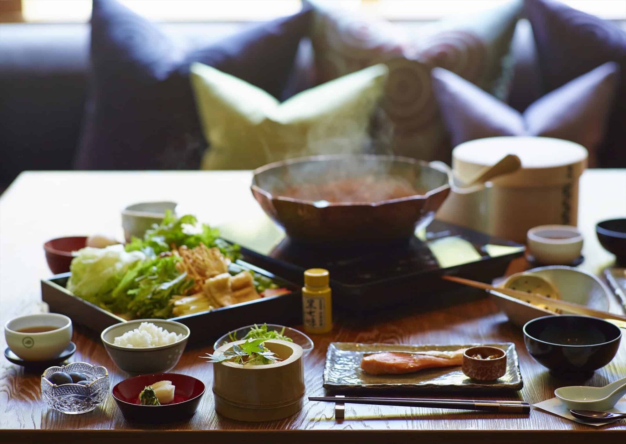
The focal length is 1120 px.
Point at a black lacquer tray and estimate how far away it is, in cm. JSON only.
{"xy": [391, 266], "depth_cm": 153.0}
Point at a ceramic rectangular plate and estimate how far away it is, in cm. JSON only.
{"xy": [415, 381], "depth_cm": 129.6}
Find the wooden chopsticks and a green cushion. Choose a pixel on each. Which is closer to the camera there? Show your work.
Wooden chopsticks: pixel (432, 404), depth ≈ 125.5 cm
Green cushion: pixel (283, 123), depth ≈ 246.0 cm
Comparison: 125.5 < 246.0
Answer: wooden chopsticks
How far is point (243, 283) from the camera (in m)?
1.466
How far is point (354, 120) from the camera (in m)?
2.521
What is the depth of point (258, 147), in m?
2.493
